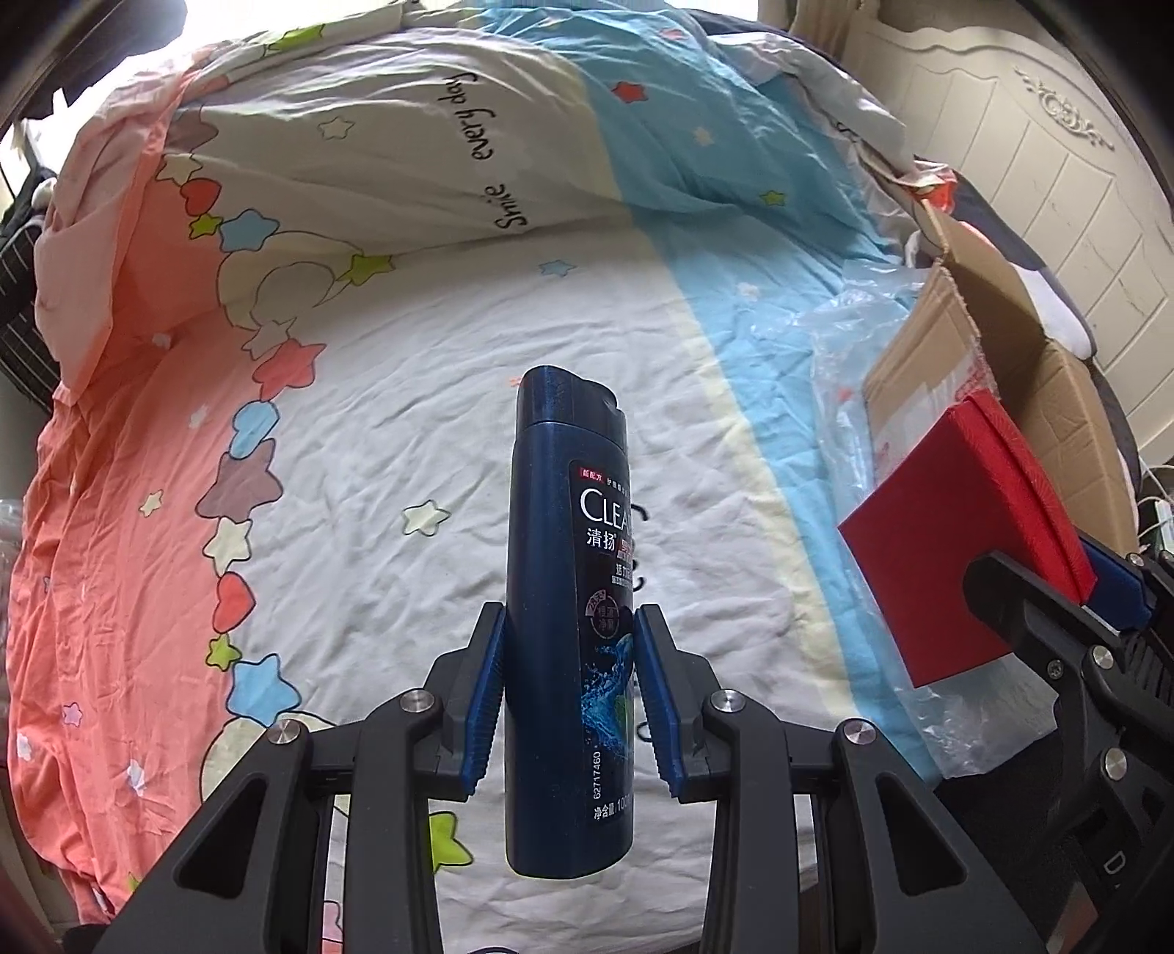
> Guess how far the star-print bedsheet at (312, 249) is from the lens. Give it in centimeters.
37.1 centimeters.
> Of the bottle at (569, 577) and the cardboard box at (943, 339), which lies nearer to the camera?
The bottle.
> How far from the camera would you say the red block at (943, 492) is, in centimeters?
9.2 centimeters.
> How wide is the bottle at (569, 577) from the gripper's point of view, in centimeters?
3.1 centimeters.
